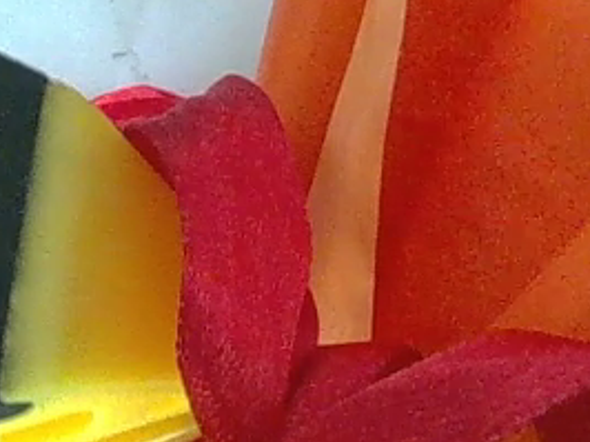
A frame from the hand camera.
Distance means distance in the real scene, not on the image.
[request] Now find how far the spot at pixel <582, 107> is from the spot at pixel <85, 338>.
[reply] Roughly 9.8 centimetres
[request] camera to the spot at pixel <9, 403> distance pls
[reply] Roughly 7.4 centimetres
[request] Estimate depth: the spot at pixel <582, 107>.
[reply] Roughly 14.5 centimetres
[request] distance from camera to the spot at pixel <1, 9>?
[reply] Roughly 25.5 centimetres
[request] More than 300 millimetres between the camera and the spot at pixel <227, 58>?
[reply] No
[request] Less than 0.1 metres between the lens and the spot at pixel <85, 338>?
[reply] Yes
